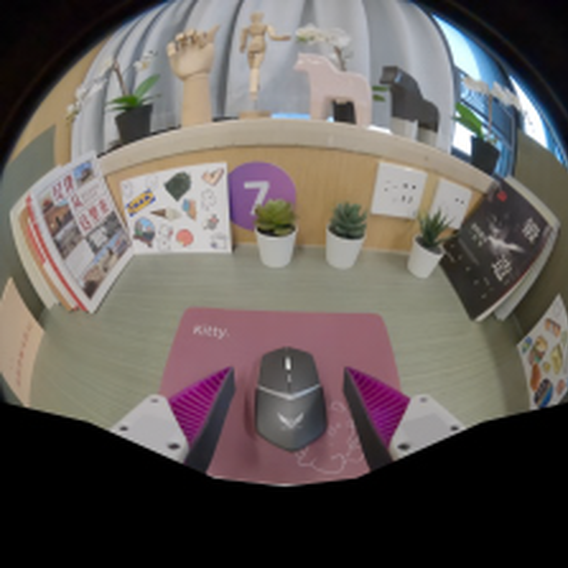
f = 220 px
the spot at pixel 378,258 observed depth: 371 millimeters.
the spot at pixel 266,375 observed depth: 189 millimeters.
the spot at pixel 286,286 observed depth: 316 millimeters.
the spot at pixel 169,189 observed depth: 304 millimeters.
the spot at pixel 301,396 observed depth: 172 millimeters.
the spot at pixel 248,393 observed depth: 204 millimeters.
